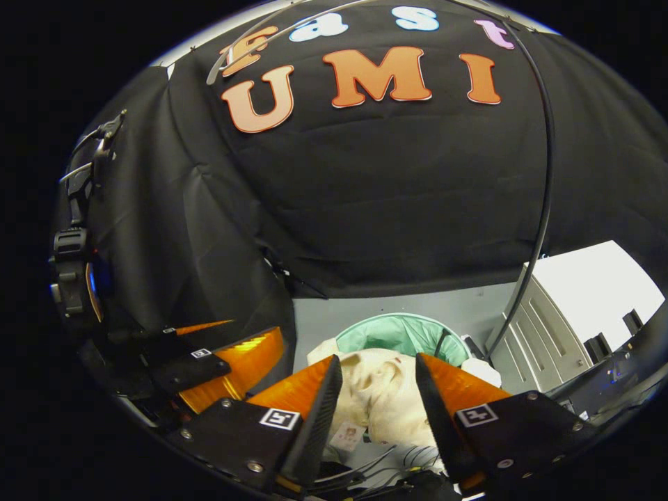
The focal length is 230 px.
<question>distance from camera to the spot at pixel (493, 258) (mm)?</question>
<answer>Estimated at 970 mm.</answer>
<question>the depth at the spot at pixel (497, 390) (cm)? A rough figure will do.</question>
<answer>That's 7 cm.</answer>
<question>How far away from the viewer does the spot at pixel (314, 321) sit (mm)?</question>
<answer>It's roughly 1201 mm from the lens.</answer>
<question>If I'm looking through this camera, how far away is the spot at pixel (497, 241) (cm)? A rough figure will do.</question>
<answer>Looks like 90 cm.</answer>
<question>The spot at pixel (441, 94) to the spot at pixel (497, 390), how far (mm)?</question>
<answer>Roughly 924 mm.</answer>
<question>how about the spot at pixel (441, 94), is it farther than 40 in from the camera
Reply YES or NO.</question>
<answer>NO</answer>
